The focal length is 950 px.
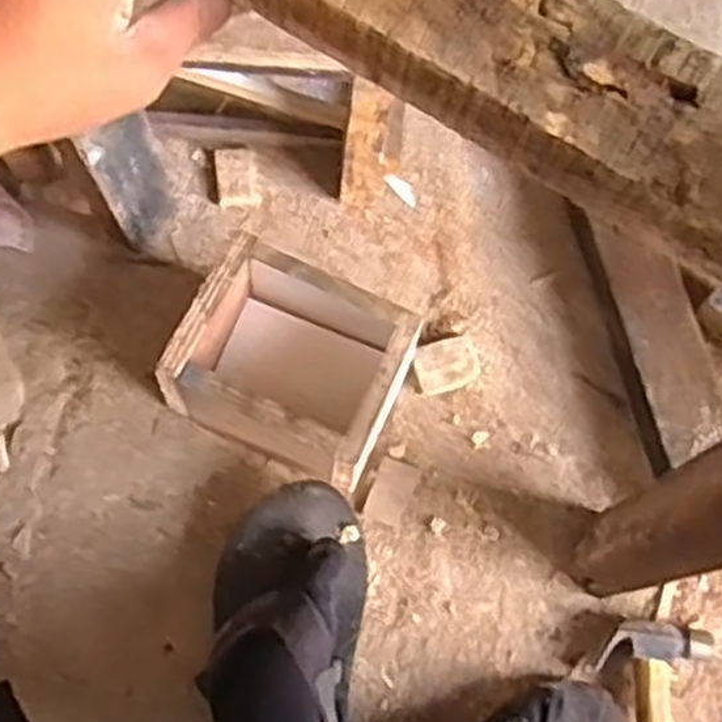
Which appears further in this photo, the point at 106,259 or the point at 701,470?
the point at 106,259

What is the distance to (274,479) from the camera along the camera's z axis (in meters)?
0.762

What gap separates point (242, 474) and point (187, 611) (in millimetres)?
109

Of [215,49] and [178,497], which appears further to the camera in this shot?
[178,497]

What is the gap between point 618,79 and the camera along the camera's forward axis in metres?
0.284

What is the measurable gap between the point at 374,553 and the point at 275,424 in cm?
14.7

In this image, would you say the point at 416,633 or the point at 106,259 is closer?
the point at 416,633

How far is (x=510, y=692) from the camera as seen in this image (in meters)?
0.717

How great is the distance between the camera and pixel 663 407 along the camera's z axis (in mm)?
763

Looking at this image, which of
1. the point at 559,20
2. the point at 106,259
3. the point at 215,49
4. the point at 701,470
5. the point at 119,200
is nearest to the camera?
the point at 559,20

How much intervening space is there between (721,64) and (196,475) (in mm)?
564

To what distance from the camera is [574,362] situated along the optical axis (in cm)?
80.4

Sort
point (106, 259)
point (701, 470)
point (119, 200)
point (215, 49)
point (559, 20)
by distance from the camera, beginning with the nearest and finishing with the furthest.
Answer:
point (559, 20), point (701, 470), point (215, 49), point (119, 200), point (106, 259)

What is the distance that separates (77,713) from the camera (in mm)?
703

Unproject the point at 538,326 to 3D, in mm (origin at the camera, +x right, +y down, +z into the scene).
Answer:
(152, -30, 815)

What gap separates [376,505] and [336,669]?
0.421 ft

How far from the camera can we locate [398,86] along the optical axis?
1.006 ft

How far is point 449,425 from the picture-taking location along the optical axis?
0.779 metres

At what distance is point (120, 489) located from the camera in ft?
2.495

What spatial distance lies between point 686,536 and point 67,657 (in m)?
0.456

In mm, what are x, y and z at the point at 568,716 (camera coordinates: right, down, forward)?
(148, 252, 697)

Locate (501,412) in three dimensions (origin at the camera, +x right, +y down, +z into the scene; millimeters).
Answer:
(116, 42, 790)

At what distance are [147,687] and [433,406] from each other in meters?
0.302
